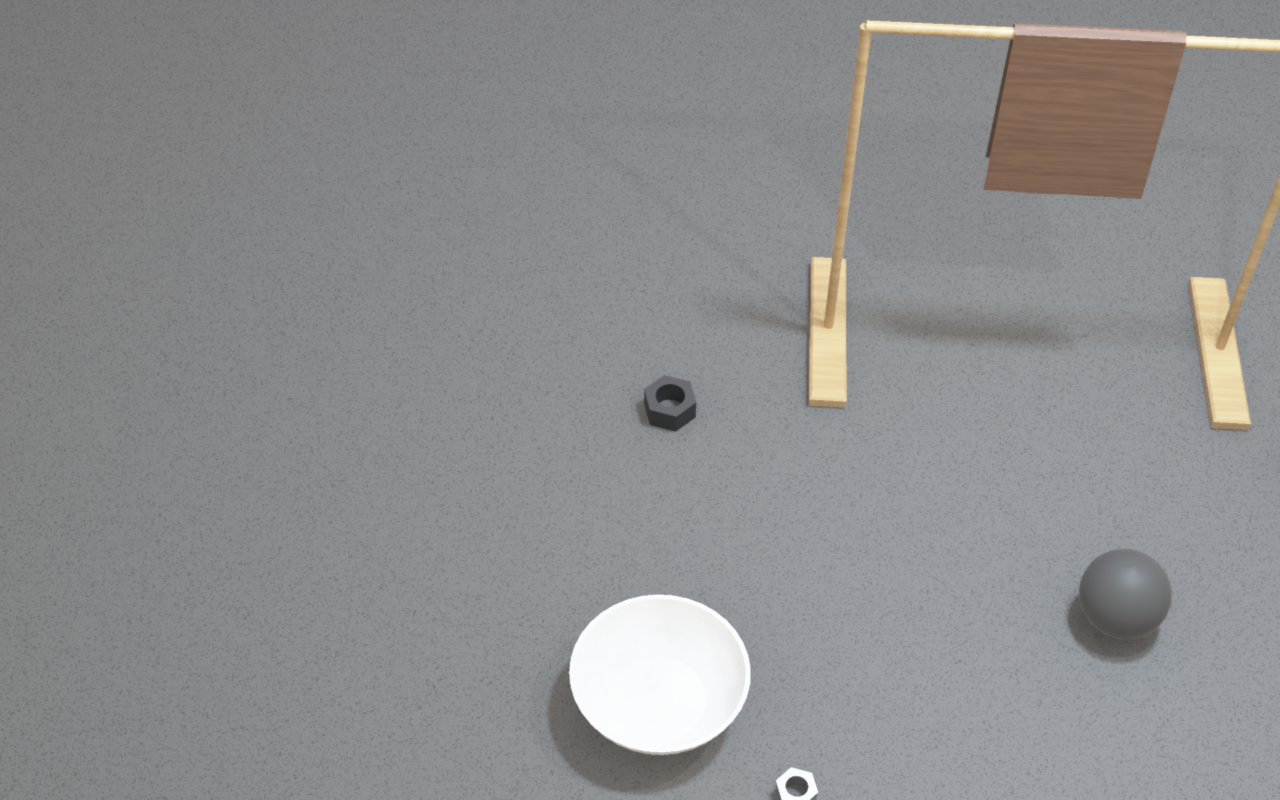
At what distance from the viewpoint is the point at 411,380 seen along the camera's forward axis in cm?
154.4

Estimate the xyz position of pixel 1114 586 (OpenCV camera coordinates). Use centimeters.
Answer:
(34.3, 13.5, 134.6)

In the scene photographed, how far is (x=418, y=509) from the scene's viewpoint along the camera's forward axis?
1.46 m

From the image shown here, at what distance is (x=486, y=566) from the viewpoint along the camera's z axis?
142.8 cm

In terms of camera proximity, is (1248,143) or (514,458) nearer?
(514,458)

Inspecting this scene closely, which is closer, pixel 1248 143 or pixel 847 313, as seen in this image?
pixel 847 313

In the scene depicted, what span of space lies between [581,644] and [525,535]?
0.14 m

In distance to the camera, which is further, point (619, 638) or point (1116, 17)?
point (1116, 17)

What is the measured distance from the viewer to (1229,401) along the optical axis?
1.52 metres

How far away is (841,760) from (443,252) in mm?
588

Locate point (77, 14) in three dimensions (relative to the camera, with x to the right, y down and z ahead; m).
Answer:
(-0.555, -0.380, 1.837)

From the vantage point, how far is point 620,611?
4.453ft

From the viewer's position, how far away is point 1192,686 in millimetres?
1364

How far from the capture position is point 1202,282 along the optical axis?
1601mm

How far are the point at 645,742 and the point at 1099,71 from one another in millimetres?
577

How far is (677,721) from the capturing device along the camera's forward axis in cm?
133.9

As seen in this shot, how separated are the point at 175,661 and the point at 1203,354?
2.833 ft
